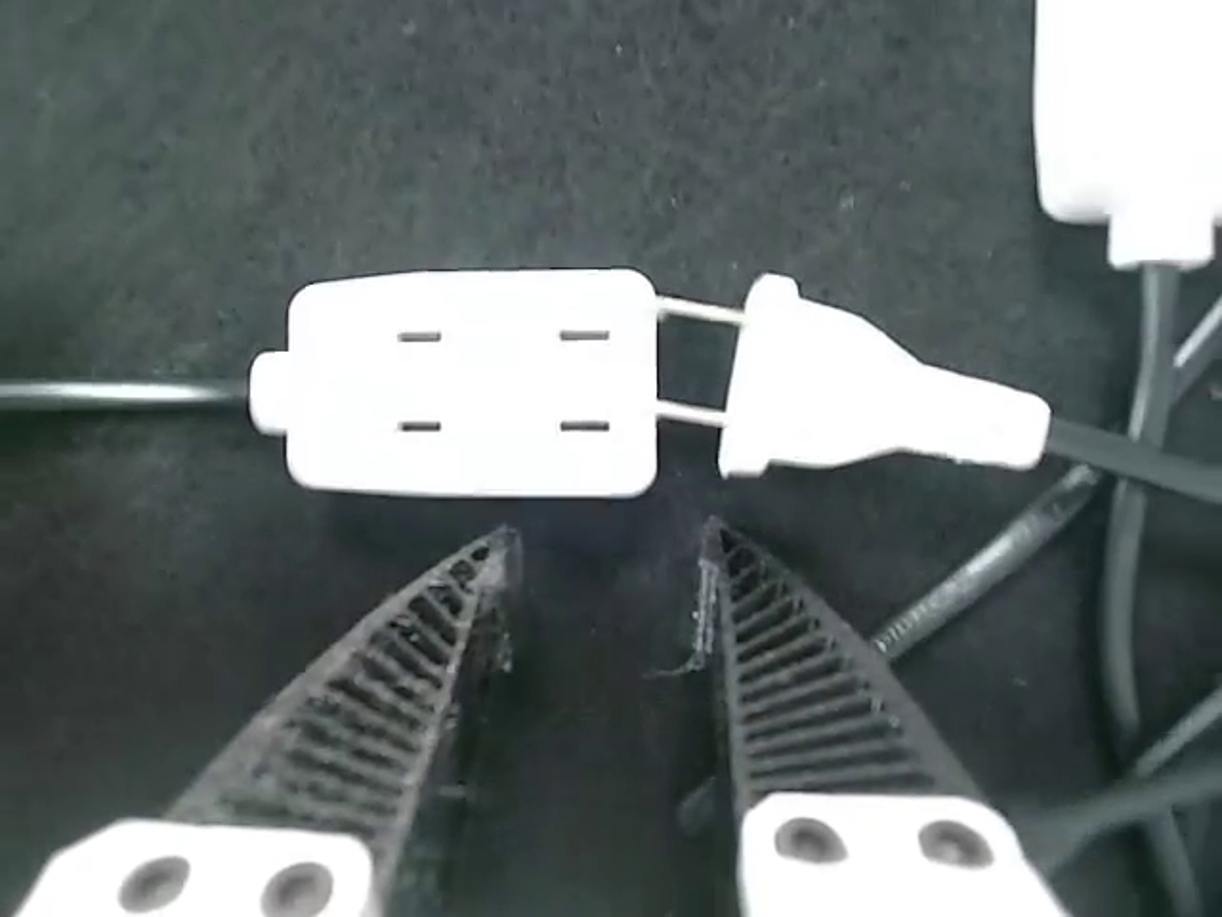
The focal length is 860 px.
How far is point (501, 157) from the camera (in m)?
0.139
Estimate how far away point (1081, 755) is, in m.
0.126
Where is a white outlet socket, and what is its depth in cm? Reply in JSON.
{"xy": [466, 384], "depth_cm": 11.6}
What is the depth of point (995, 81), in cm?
13.3
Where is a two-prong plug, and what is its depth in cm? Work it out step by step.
Pixel: (862, 400)
Endpoints: (732, 373), (1050, 418)
Span in the image = sqrt((1050 - 732)^2 + (418 - 373)^2) = 321 px
Physical span: about 4.2 cm
Depth = focal length * physical span / span in the image = 860 * 4.2 / 321 = 11.3 cm
